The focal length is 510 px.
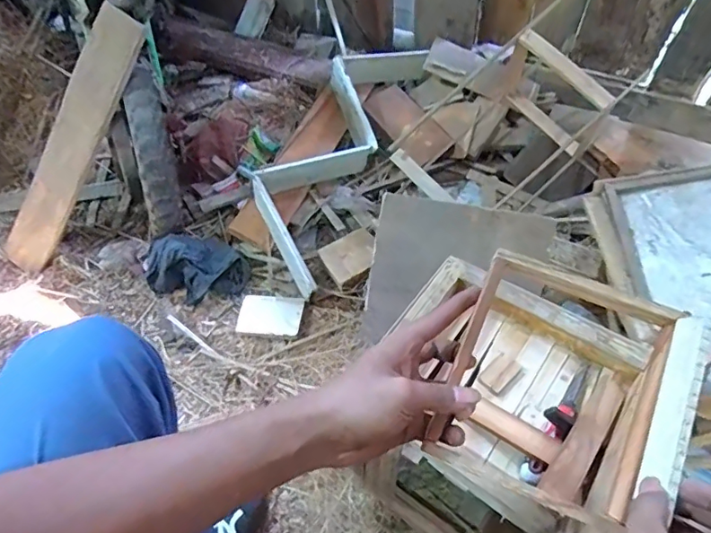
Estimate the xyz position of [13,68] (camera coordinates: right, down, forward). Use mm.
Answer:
(-869, -503, 1303)

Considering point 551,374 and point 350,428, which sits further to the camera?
point 551,374

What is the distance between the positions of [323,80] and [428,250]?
26.13 inches

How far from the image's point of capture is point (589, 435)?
0.521 m

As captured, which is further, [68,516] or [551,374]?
[551,374]

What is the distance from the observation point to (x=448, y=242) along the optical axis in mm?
885

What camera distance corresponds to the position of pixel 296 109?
4.397 ft

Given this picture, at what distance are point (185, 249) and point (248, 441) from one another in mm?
770

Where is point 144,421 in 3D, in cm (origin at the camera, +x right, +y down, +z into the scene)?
(-16.2, 11.9, 39.3)

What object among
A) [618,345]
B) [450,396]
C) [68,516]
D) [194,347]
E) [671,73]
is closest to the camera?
[68,516]

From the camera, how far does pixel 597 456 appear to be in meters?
0.504

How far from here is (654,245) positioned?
0.753 meters

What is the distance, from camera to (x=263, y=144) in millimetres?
1235

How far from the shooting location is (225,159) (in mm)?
1284

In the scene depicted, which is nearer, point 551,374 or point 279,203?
point 551,374

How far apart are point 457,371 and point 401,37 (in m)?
1.283

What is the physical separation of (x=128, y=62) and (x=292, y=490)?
31.87 inches

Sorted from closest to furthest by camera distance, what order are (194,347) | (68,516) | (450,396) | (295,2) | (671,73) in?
(68,516) → (450,396) → (194,347) → (671,73) → (295,2)

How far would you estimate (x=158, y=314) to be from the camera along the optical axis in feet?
3.408

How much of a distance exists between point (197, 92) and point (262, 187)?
541mm

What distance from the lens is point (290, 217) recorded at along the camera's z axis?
113.8 cm

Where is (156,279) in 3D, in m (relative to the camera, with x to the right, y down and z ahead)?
(-0.408, 0.027, 1.050)

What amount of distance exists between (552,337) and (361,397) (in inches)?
14.65
